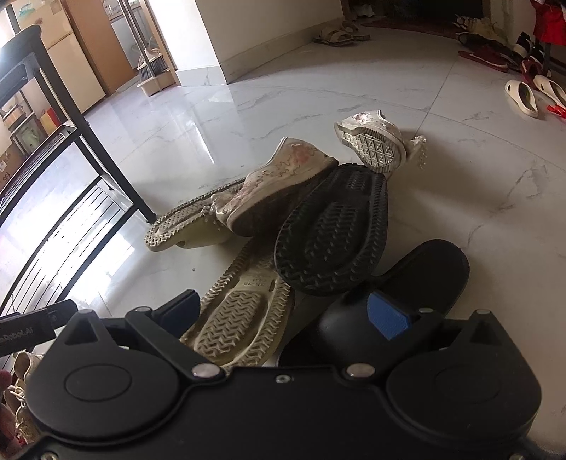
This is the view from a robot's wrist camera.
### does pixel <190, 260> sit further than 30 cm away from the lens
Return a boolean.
true

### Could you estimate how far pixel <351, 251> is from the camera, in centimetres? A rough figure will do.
28 cm

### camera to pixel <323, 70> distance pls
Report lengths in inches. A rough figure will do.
33 in

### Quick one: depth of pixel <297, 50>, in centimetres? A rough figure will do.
108 cm

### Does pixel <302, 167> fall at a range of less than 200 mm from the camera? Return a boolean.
false

